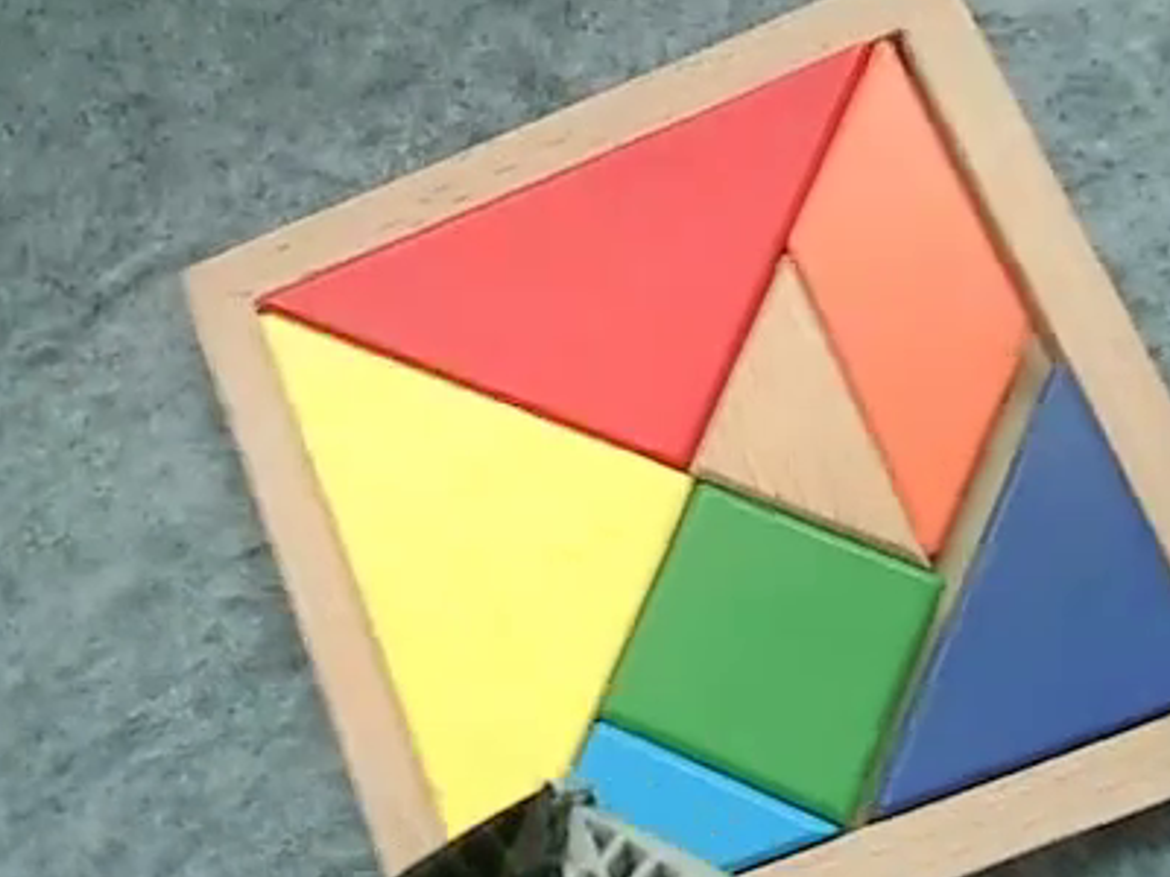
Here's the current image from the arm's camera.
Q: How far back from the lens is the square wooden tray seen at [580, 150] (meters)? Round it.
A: approximately 0.19 meters
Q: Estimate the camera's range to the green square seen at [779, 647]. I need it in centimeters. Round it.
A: approximately 17 centimeters
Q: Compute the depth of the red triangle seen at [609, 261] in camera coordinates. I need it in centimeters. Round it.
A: approximately 19 centimeters
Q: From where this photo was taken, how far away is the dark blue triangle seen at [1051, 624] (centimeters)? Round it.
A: approximately 17 centimeters
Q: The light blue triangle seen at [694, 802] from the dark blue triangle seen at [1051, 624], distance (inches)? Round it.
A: approximately 2 inches
